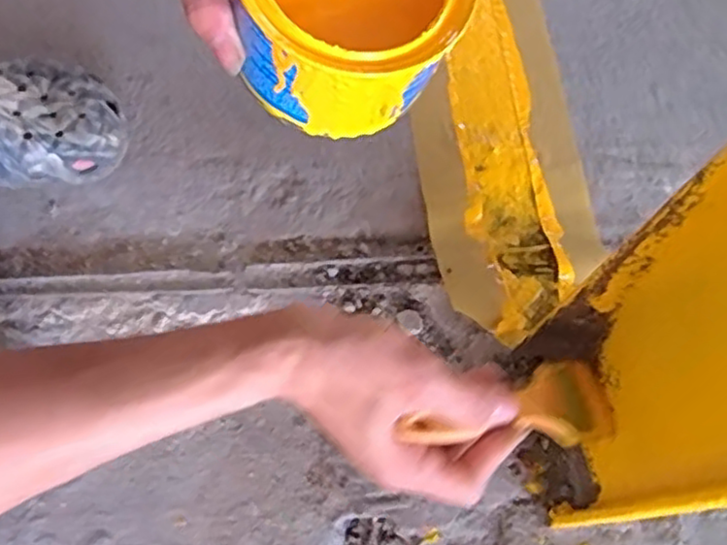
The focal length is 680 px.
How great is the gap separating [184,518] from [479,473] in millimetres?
217

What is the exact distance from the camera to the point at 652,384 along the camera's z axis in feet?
1.232

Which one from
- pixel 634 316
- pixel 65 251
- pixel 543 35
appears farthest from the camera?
pixel 543 35

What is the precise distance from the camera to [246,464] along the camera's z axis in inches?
18.59

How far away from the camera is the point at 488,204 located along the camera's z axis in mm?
568

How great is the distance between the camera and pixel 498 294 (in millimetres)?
522

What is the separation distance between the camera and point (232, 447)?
475 mm

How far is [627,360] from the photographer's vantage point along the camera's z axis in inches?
15.64

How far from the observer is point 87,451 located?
0.955 feet

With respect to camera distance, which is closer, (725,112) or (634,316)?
(634,316)

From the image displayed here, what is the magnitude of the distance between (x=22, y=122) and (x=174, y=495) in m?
0.294

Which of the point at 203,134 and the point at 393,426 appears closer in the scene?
the point at 393,426

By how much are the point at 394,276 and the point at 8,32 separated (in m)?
0.417

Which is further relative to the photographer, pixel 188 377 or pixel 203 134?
pixel 203 134

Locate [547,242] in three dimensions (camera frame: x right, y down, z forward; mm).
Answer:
(147, -24, 554)

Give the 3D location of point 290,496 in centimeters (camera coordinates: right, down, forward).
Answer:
(-4.9, 15.2, 46.6)

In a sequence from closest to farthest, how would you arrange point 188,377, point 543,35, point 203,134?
point 188,377 → point 203,134 → point 543,35

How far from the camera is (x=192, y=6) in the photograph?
0.985 feet

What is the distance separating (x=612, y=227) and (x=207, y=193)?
33.7 centimetres

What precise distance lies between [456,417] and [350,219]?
24.6 cm

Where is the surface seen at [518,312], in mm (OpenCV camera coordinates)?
(116, 30, 521)

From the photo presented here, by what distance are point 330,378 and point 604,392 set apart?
188mm

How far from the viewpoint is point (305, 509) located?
1.518 feet
